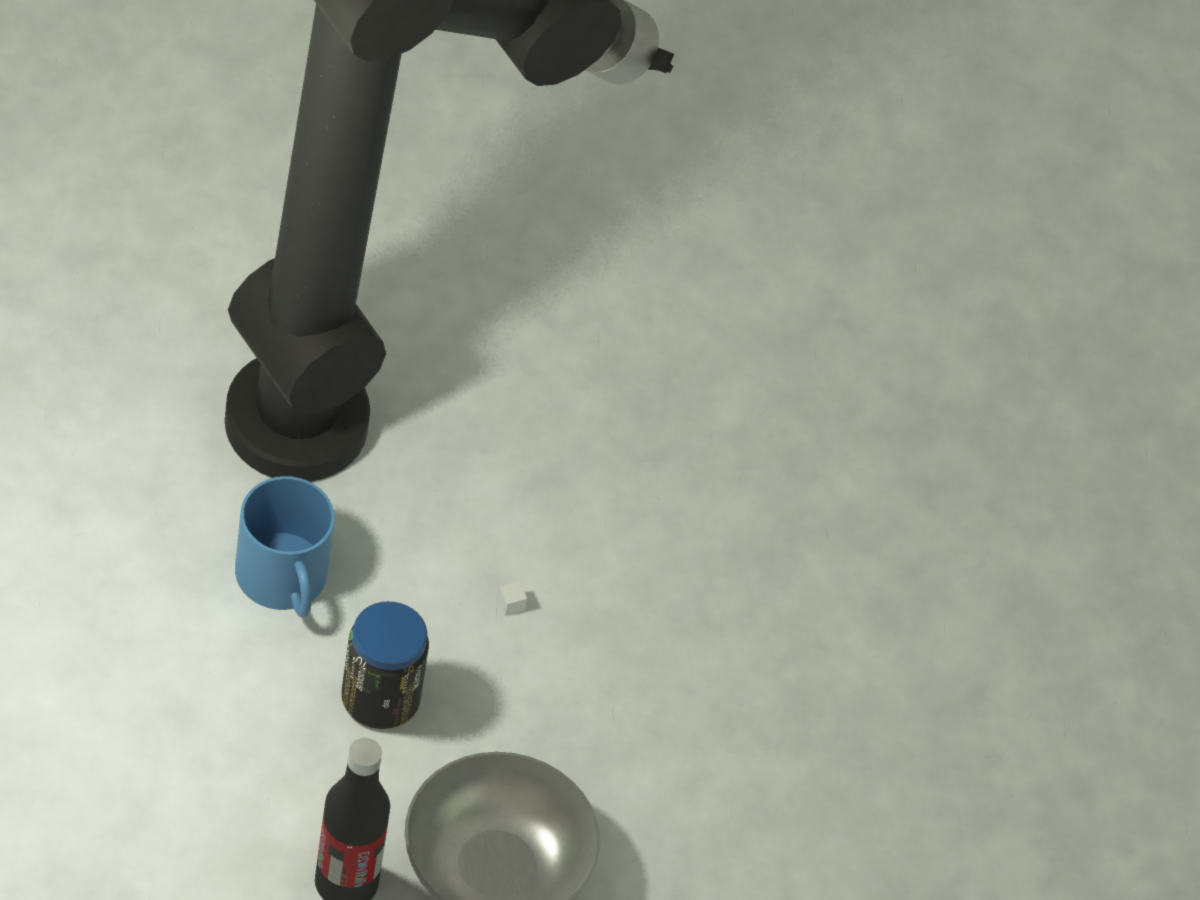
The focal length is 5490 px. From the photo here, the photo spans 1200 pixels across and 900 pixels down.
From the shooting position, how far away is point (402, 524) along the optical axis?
17.618ft

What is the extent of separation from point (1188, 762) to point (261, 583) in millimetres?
912

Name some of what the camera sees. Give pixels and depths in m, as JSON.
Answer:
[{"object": "bottle", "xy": [354, 828], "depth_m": 5.001}, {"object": "mug", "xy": [284, 544], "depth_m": 5.336}]

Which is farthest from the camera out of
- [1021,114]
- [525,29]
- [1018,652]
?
[1021,114]

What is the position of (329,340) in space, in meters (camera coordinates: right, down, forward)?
(-0.257, -0.104, 5.227)

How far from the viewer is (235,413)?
5380mm

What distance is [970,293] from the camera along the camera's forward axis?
561.0 centimetres

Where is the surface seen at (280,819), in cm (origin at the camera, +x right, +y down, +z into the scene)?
(-30.0, 34.7, 516.4)

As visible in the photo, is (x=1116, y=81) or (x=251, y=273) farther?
(x=1116, y=81)

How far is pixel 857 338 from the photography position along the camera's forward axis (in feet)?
18.25

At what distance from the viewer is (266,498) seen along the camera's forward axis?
528.6 centimetres

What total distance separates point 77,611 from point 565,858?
1.752 feet

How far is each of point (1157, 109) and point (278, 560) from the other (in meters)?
1.15

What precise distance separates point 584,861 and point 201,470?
1.893 feet

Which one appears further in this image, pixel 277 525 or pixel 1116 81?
pixel 1116 81

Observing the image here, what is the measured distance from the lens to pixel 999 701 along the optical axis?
17.486 feet

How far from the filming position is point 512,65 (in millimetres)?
5713

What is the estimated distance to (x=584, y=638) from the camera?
5318 millimetres
